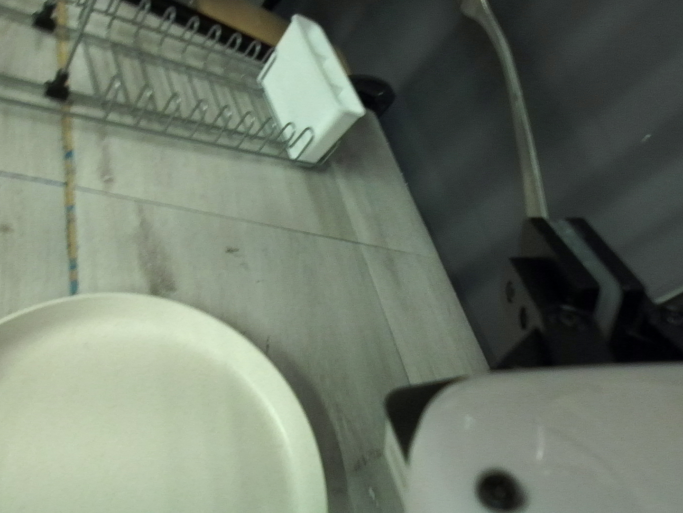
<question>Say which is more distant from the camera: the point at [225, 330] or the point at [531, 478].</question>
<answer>point at [225, 330]</answer>
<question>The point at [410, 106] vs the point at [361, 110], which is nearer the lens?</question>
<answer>point at [361, 110]</answer>
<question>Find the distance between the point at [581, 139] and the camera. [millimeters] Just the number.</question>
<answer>640</answer>
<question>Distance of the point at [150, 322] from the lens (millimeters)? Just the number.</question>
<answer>371</answer>
